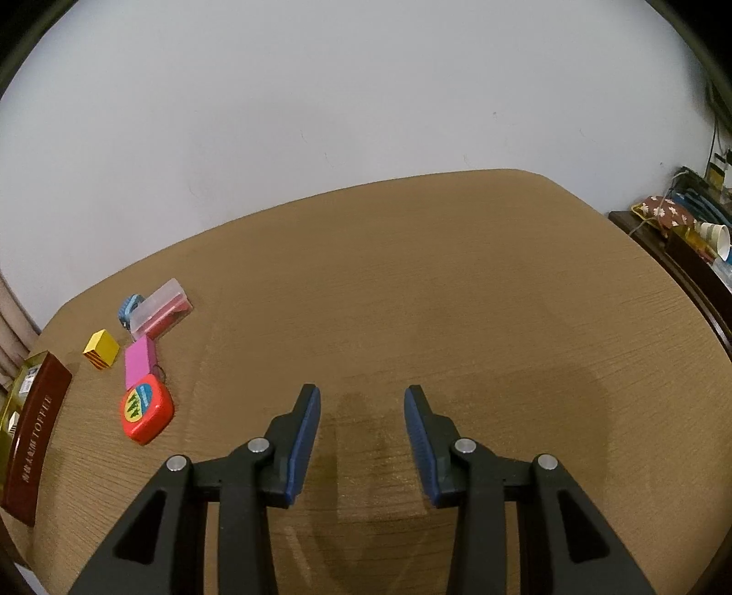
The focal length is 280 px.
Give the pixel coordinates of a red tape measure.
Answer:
(147,412)

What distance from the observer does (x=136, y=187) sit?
31.9cm

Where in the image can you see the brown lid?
(37, 440)

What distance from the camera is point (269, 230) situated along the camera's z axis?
322 millimetres

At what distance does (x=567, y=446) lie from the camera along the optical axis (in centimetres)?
9.7

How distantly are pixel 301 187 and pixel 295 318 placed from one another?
0.262 metres

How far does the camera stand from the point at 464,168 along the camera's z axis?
0.360 meters

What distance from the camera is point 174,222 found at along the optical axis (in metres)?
0.378

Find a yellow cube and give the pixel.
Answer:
(102, 350)

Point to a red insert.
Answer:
(164, 313)

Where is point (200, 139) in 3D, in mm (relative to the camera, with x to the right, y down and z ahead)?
(-234, -255, 295)

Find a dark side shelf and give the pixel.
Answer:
(660, 246)

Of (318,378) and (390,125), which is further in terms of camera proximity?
(390,125)

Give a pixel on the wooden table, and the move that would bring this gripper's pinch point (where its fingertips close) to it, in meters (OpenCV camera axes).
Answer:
(458,298), offset (0.061, -0.049, 0.049)

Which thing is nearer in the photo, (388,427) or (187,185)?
(388,427)

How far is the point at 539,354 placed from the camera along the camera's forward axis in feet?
0.449

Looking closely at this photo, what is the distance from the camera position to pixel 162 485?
5.2 cm

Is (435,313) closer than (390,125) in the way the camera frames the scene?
Yes

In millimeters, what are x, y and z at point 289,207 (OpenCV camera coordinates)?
(-104, -155, 367)

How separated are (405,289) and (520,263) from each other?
0.312 feet

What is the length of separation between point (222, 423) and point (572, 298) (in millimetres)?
240

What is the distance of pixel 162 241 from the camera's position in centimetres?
39.5

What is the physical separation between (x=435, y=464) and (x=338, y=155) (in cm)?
38.4
